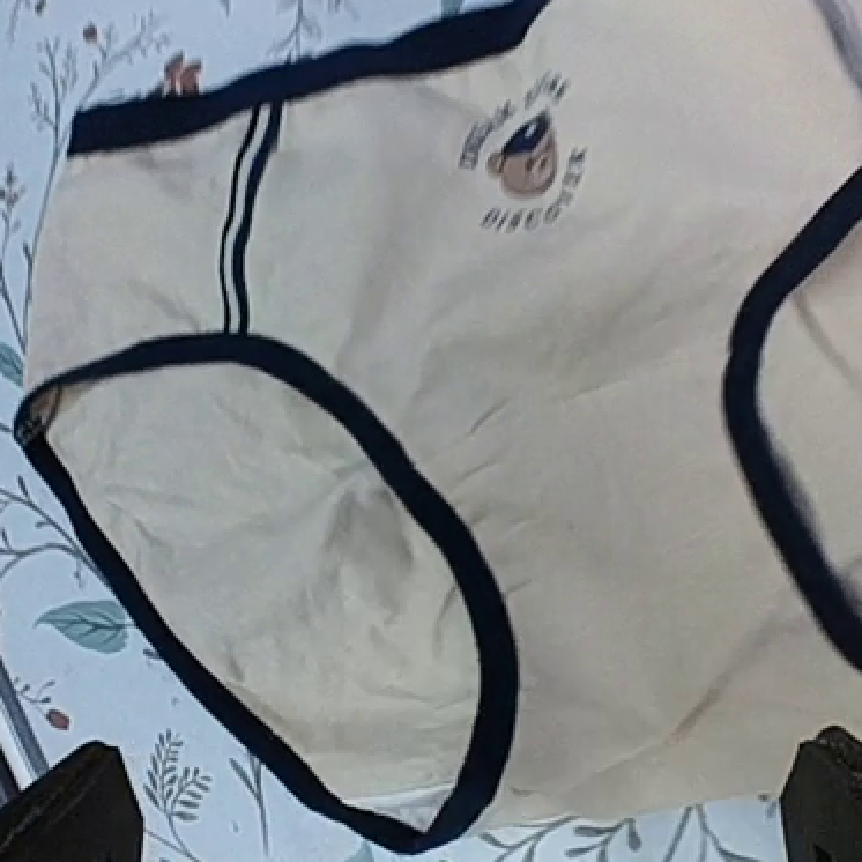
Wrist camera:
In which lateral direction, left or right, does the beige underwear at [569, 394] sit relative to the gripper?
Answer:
The answer is right.
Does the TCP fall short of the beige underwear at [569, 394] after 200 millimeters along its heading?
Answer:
nope
